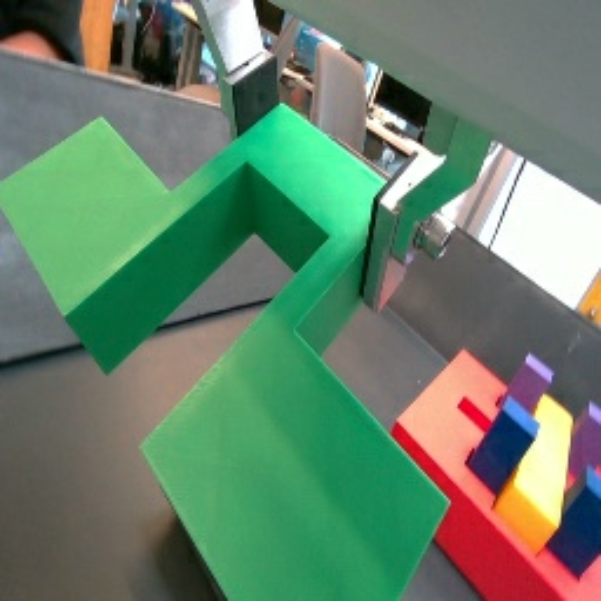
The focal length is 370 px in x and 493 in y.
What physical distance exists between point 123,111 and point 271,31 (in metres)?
3.177

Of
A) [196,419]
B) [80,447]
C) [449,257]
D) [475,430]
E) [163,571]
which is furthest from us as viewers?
[449,257]

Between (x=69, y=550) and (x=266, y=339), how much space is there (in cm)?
21.1

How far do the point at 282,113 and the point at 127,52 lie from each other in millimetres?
4094

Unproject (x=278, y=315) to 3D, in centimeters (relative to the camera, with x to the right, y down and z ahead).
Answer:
(-0.5, 0.3, 10.8)

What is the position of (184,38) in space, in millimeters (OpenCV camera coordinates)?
(-1020, -1827, 3383)

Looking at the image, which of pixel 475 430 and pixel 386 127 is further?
pixel 386 127

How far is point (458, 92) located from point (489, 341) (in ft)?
1.916

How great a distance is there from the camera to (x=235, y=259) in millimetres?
477

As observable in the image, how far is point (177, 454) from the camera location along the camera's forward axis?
0.090 metres

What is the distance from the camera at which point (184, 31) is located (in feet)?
11.112

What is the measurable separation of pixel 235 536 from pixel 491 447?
1.049 ft

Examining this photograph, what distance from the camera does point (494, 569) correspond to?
308mm

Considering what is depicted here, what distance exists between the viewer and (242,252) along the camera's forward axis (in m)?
0.487

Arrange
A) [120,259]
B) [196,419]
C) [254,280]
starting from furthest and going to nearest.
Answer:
[254,280] > [120,259] > [196,419]

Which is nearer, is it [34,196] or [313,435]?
[313,435]

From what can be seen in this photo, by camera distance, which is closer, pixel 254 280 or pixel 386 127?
pixel 254 280

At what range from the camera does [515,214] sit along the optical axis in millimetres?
803

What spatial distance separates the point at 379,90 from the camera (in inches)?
99.08

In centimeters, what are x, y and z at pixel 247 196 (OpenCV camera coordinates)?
(-1.8, -3.1, 14.7)

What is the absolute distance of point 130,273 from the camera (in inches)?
4.72

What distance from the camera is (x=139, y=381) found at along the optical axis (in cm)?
33.8

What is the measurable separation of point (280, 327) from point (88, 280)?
62 mm
